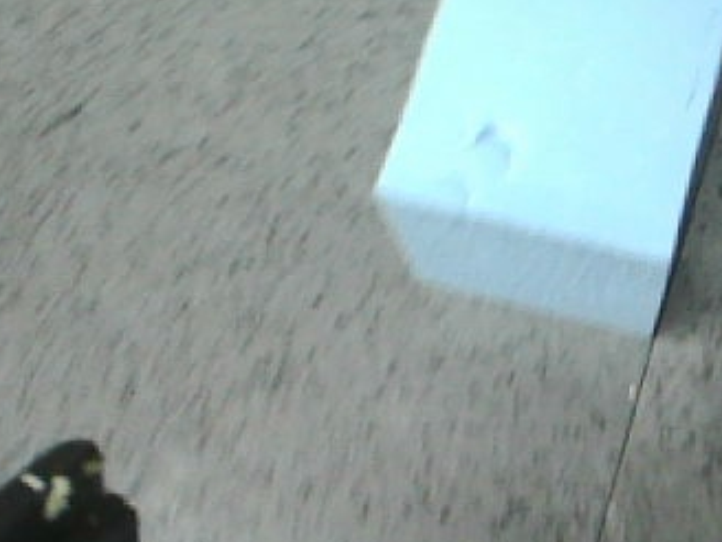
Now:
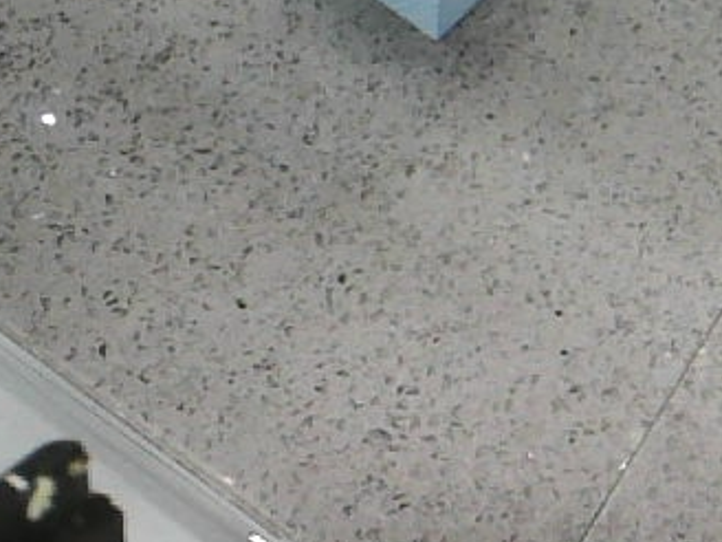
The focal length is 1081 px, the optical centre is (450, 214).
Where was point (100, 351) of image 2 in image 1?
out of view
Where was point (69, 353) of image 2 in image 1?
out of view
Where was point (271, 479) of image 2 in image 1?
out of view
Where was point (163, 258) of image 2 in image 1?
out of view
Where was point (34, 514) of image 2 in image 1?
on the gripper
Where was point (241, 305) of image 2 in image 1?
out of view
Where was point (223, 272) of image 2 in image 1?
out of view
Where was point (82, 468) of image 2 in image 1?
on the gripper
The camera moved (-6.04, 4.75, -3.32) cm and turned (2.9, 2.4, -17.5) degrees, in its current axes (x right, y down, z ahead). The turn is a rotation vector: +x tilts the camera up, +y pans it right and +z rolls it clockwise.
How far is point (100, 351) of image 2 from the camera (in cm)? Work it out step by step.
Match in image 1: out of view, so can't triangulate
Depth by eye ~ 26.7 cm
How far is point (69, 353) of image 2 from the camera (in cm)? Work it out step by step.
Match in image 1: out of view, so can't triangulate
Depth by eye ~ 26.7 cm
